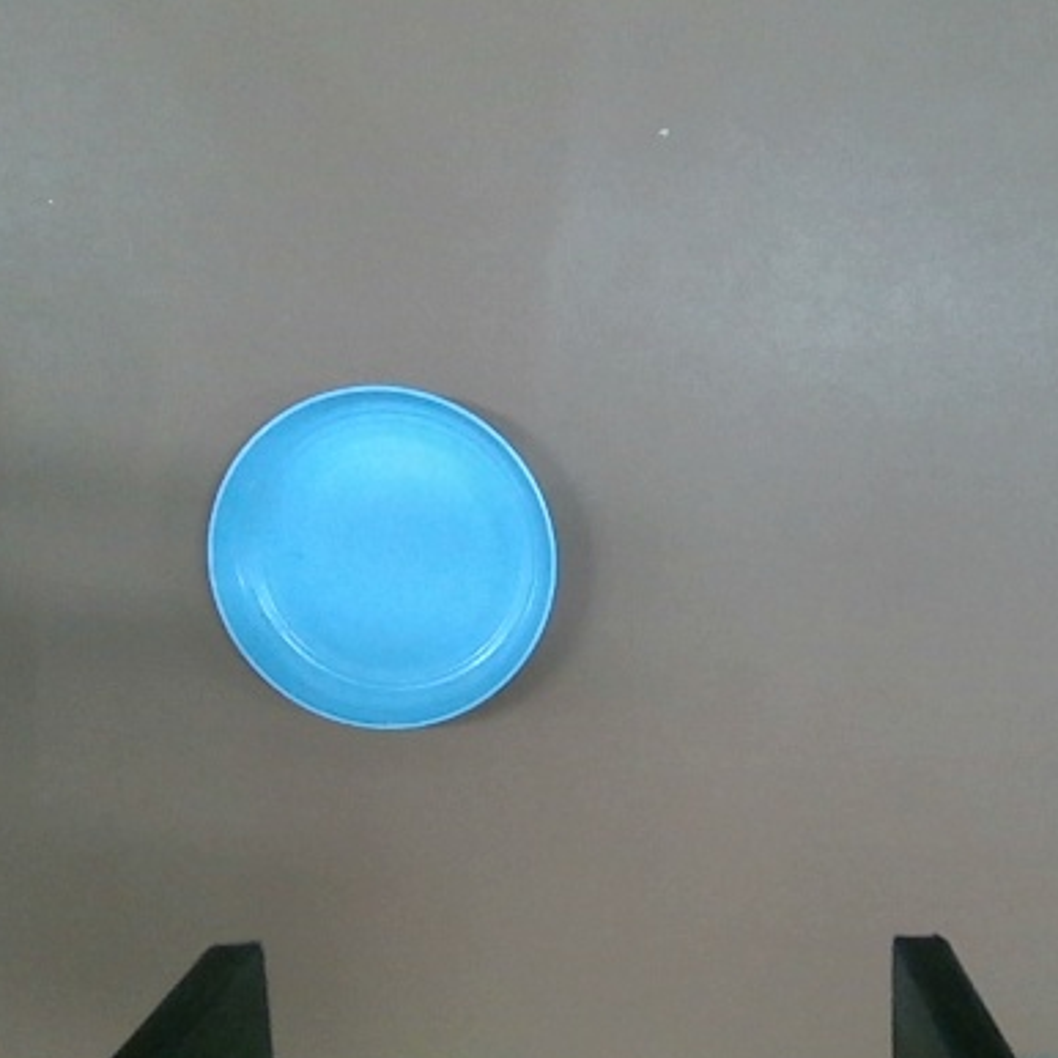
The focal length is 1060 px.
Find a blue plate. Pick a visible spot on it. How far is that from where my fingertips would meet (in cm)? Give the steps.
Where the fingertips would meet: at (580, 958), depth ~ 16.4 cm
Blue plate: at (379, 546), depth ~ 61.3 cm
Forward = object depth - fingertip depth = 61.3 - 16.4 = 44.9 cm
Right of the fingertips ~ -14.6 cm
Down from the fingertips ~ -7.4 cm
Total distance = sqrt(forward**2 + right**2 + down**2) = sqrt(44.9**2 + (-14.6)**2 + (-7.4)**2) = 47.8 cm
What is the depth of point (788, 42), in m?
0.575
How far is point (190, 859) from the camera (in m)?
0.654
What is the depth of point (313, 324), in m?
0.599
